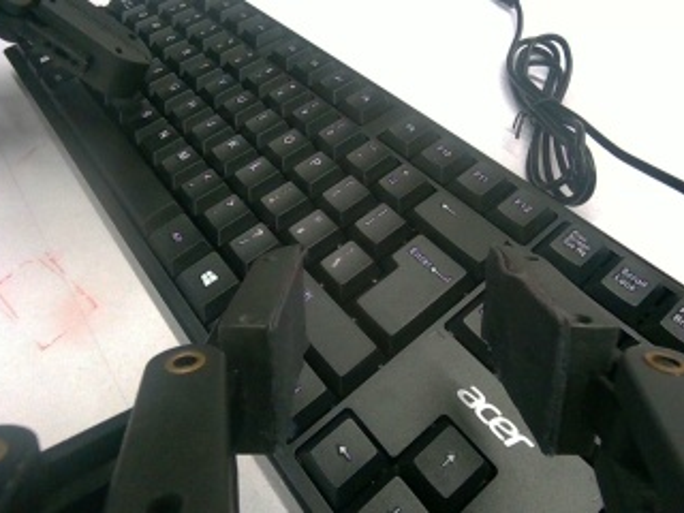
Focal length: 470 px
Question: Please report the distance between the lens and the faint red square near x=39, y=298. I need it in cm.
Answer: I'd estimate 18.3 cm.

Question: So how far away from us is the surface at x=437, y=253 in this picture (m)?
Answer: That's 0.152 m.

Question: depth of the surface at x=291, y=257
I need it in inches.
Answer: Approximately 3.8 in.

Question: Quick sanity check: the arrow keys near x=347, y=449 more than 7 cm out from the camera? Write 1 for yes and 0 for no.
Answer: 1

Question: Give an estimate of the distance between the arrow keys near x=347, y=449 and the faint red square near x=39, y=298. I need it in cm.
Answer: It's about 13.8 cm.

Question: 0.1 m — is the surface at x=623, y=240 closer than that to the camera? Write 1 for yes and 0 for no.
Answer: 0

